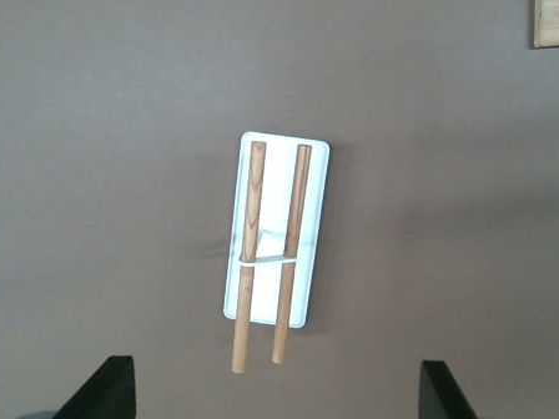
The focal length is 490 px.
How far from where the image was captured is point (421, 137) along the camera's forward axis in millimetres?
567

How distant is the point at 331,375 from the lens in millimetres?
640

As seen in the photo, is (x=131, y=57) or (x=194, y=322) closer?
(x=131, y=57)

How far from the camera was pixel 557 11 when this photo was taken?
51.6 cm

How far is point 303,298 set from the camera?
610 mm

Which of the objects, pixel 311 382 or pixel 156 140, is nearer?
pixel 156 140

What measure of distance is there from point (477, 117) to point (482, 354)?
0.30 metres

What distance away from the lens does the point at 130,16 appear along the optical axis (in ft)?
1.87

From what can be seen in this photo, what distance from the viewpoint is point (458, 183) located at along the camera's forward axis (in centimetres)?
57.3

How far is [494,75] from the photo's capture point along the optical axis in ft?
1.79

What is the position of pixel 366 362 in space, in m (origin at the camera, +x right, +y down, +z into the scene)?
(0.114, 0.201, 0.631)

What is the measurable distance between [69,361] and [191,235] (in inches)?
9.84

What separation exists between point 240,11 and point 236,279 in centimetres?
32.4

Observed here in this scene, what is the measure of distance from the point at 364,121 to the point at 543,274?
0.30 metres

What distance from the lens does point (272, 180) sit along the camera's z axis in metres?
0.56

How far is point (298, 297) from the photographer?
2.003ft

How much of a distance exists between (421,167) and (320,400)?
0.34 meters

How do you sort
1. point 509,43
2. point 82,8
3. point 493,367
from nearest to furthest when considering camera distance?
point 509,43
point 82,8
point 493,367

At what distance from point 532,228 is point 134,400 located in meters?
0.55

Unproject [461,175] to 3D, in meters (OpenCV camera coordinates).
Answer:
(0.219, -0.042, 0.571)

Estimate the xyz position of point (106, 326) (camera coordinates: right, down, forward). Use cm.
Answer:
(-22.8, 15.4, 65.4)

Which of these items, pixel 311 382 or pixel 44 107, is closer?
pixel 44 107

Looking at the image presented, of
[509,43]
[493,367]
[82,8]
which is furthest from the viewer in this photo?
[493,367]
